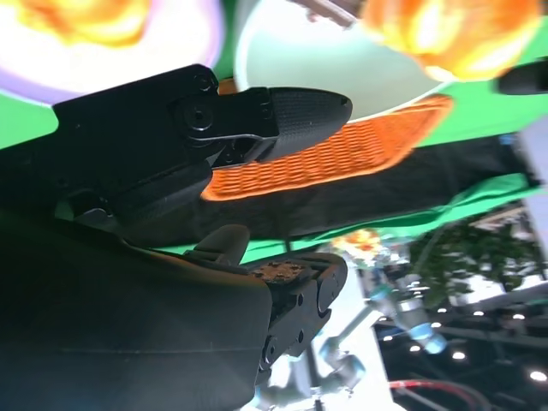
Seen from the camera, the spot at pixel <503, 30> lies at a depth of 19.1 cm.
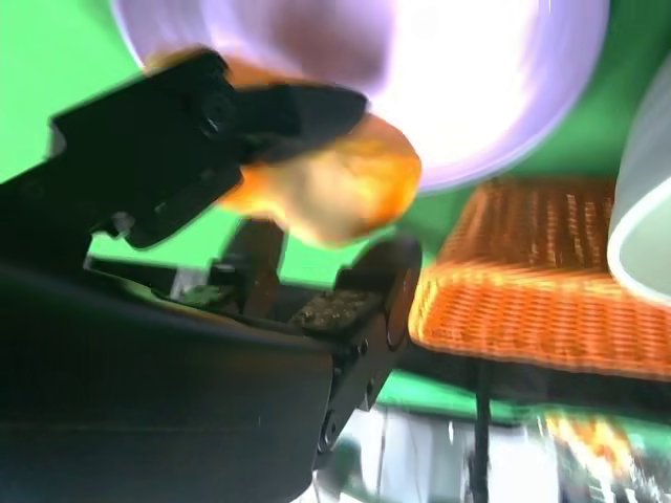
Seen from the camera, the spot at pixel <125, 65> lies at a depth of 22.4 cm.
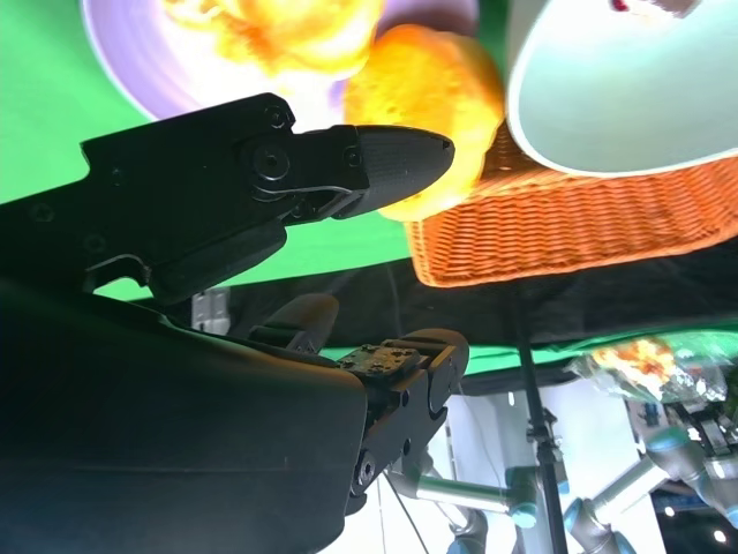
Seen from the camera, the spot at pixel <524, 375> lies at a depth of 83.9 cm.
